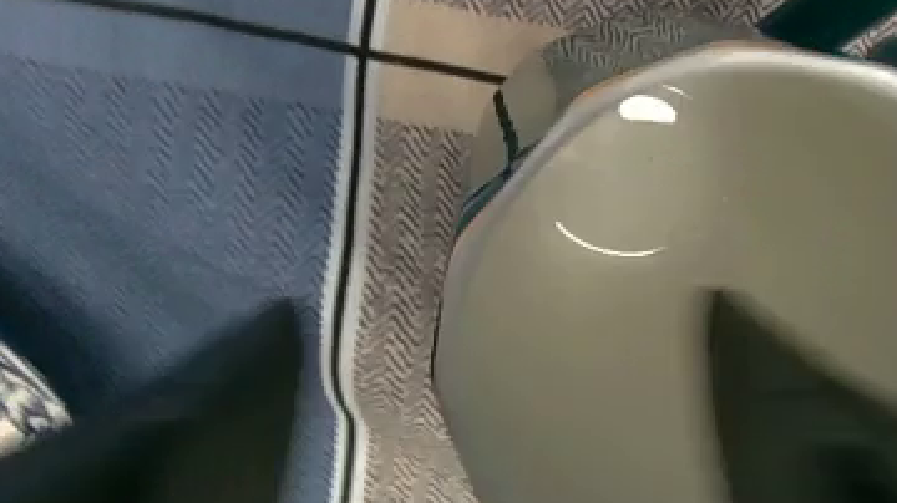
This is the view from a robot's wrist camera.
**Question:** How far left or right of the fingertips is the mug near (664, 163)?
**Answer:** 3.5 cm right, approximately.

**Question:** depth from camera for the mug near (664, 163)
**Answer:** The camera is 23.3 cm from the mug near (664, 163).

